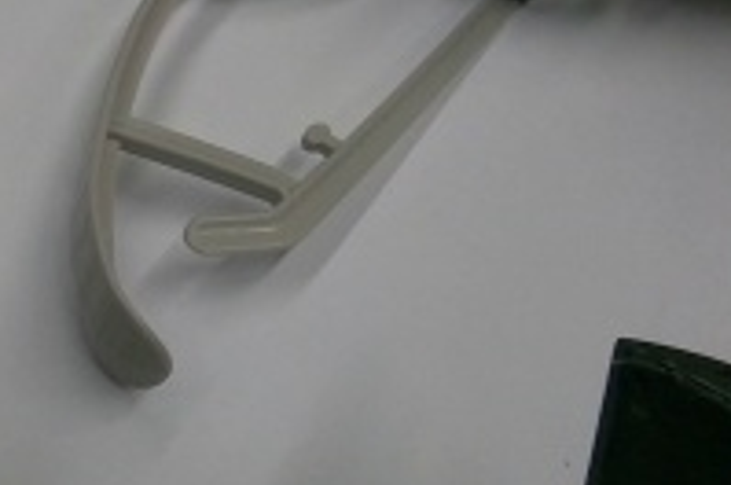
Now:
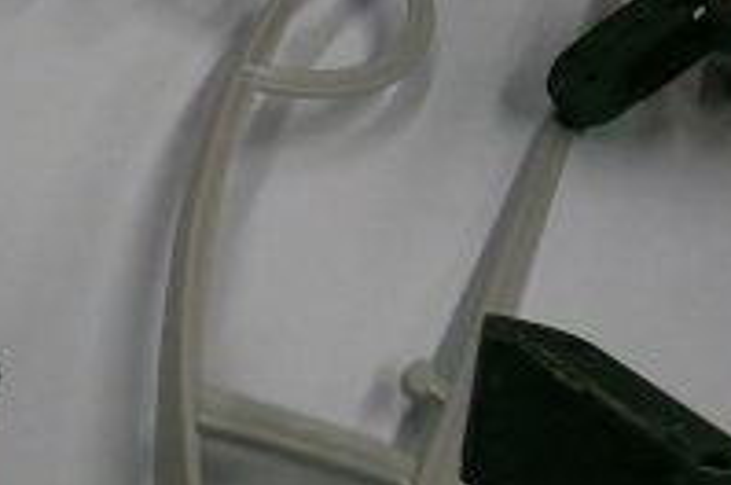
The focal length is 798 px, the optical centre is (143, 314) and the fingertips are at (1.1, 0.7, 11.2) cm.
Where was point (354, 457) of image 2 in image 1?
[244, 170]
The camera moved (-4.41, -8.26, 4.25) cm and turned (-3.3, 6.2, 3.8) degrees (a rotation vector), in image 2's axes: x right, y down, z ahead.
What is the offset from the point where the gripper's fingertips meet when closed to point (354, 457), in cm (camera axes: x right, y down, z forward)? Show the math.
Same point in image 1: (244, 170)
Lens distortion: small
With the camera's turn undone = (244, 170) rotated by (3.3, -6.2, -3.8) degrees = (147, 120)
Parallax in y = 120 - 457 = -337 px
Pixels from centre = 120 - 314 = -194 px
Depth = (focal length × move down - pixels from centre × move ahead) / parallax = (798 × (-8.26) - (-194) × 4.25) / (-337) = (-6591.48 - (-824.5)) / (-337) = -5766.98 / (-337) = 17.1 cm
Right of the camera = (x - centre x) × depth / focal length = (354 - 143) × 17.1 / 798 = 4.5 cm
Down from the camera = (y - centre y) × depth / focal length = (457 - 314) × 17.1 / 798 = 3.1 cm
Offset = (right, down, depth) - fingertips = (4.5, 3.1, 17.1) - (1.1, 0.7, 11.2) = (3.4, 2.4, 5.9) cm
Would the fingertips close on that exact spot? no
